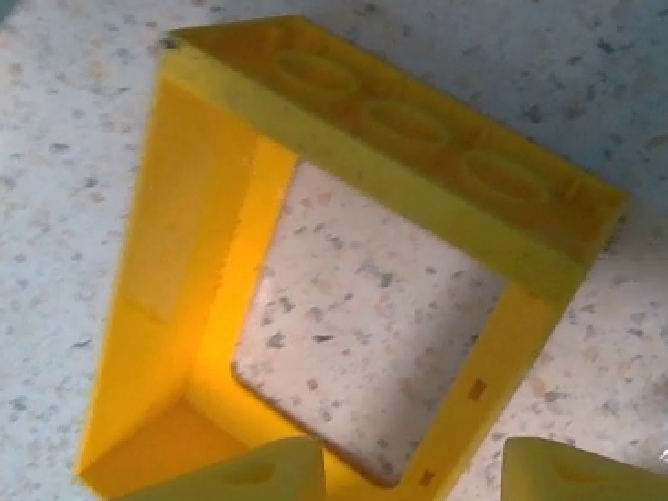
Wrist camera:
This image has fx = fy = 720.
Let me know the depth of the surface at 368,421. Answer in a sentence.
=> Its depth is about 14.8 cm.
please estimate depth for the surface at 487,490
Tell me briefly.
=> 14.0 cm.
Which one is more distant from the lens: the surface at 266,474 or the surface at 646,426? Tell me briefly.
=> Looks like the surface at 646,426.
